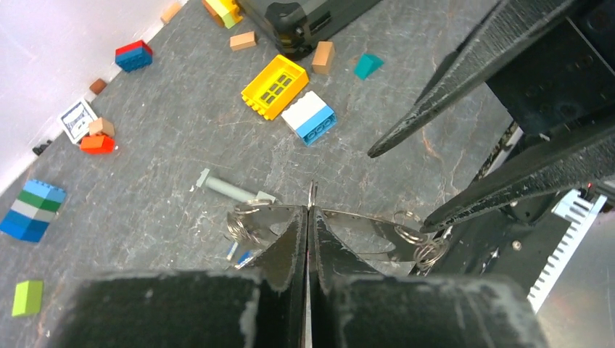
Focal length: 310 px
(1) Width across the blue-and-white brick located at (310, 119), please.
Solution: 6.4 cm
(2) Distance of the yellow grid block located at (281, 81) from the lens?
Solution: 54.0 cm
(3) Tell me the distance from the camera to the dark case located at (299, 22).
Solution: 48.7 cm
